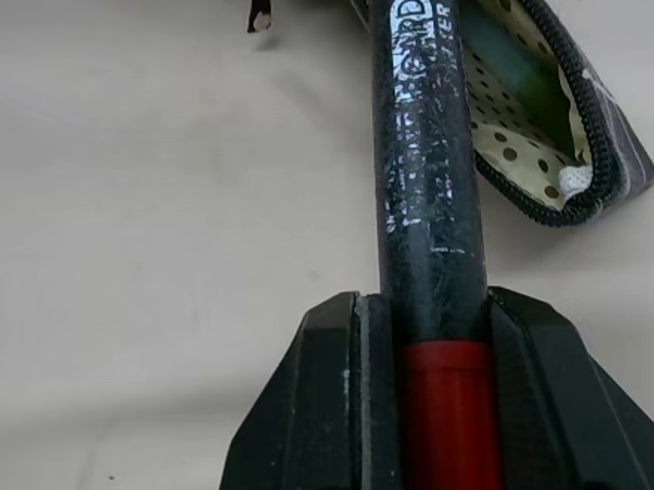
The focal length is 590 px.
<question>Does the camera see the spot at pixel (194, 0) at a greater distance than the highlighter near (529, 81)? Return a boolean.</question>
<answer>true</answer>
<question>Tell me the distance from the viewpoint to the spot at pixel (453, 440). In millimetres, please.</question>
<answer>Depth: 77 mm.</answer>
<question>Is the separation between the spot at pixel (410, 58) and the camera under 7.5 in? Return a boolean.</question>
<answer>true</answer>
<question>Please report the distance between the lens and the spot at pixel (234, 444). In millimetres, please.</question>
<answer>It's 64 mm away.</answer>
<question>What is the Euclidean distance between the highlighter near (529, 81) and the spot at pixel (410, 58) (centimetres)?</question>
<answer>The distance is about 9.2 cm.</answer>
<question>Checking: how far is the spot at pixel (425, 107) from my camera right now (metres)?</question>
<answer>Approximately 0.103 m.</answer>
